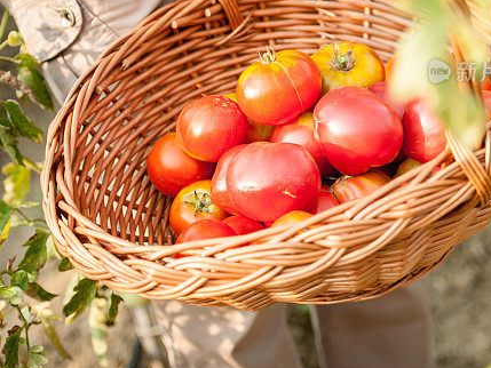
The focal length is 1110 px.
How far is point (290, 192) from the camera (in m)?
0.898
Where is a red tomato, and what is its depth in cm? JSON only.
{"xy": [272, 181], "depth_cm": 89.6}
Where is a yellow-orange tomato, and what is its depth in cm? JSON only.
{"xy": [278, 87], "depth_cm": 98.4}
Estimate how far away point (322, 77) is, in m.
1.046
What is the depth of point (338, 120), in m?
0.934
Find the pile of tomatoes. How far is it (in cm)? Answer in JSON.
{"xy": [295, 142], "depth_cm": 99.5}
